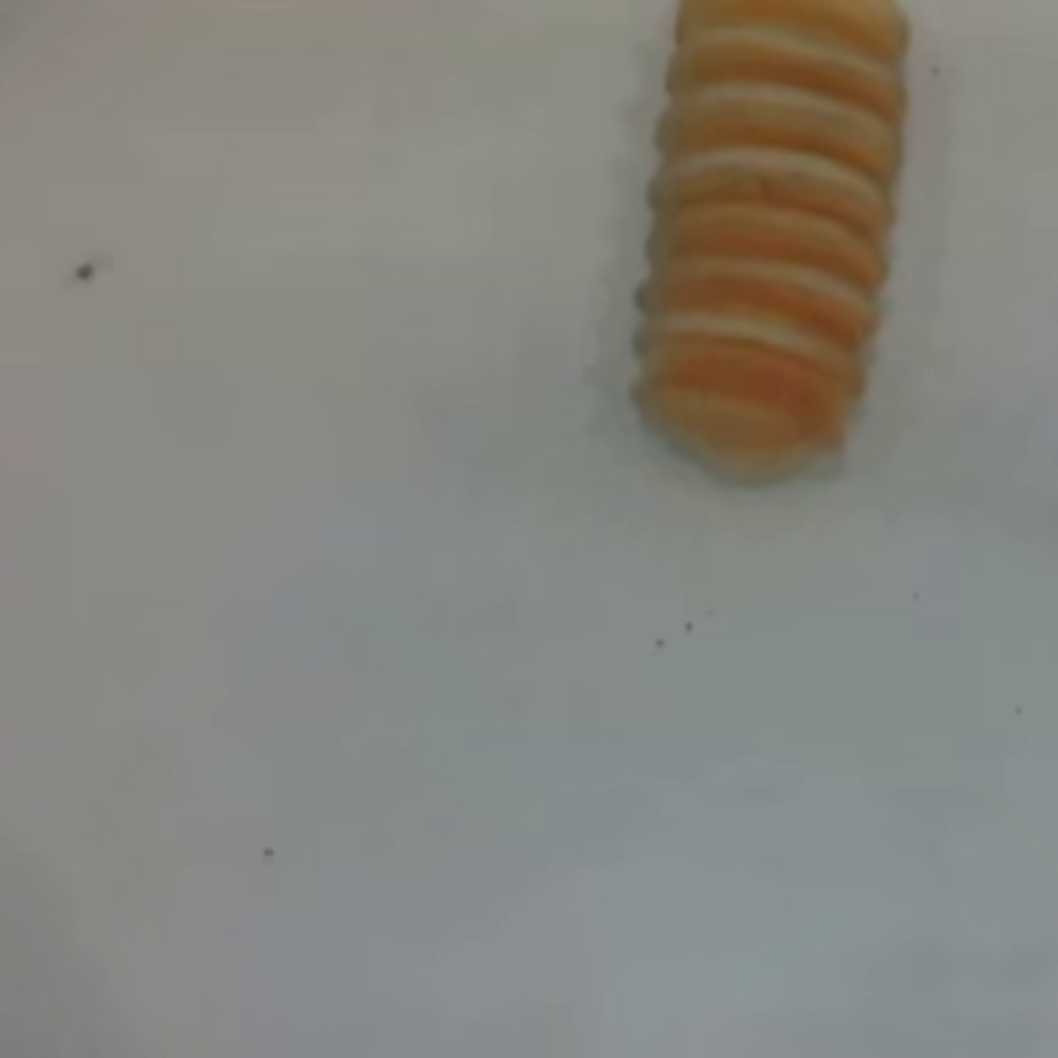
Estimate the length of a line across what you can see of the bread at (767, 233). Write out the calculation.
Actual size ≈ 5.9 cm
Edge pixels: (655, 219), (887, 248)
Size in the image = √((887 − 655)² + (248 − 219)²) = 234 px
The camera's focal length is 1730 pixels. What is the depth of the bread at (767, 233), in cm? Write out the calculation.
Depth = focal length × actual size ÷ size in the image = 1730 × 5.9 ÷ 234 = 43.6 cm
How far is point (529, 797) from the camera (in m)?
0.44
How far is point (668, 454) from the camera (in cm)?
46.0
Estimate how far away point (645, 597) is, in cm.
45.0
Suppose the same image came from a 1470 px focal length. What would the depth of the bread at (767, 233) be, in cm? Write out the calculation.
Depth = focal length × actual size ÷ size in the image = 1470 × 5.9 ÷ 234 = 37.1 cm
